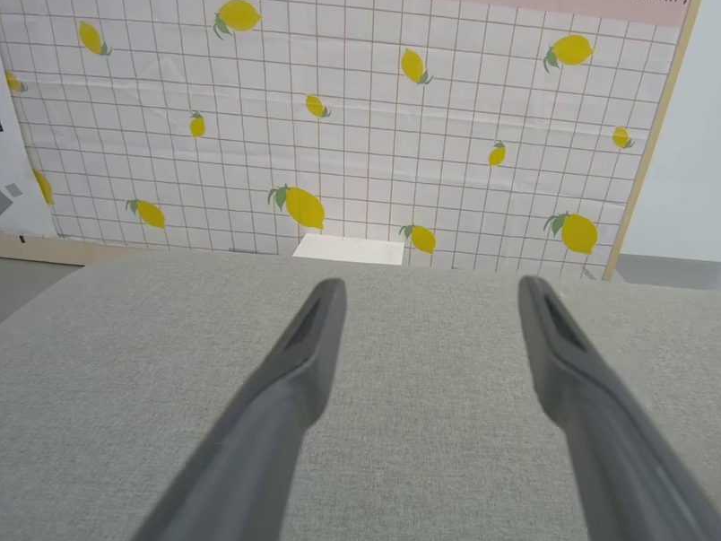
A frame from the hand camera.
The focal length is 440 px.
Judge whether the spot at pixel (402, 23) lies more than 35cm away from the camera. Yes.
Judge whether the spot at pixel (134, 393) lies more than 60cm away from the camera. No.
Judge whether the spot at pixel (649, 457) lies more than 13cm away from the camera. No.
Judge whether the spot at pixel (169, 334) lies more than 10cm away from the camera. Yes.
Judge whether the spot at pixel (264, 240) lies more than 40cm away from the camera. Yes.
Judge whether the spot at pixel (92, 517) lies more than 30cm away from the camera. No.
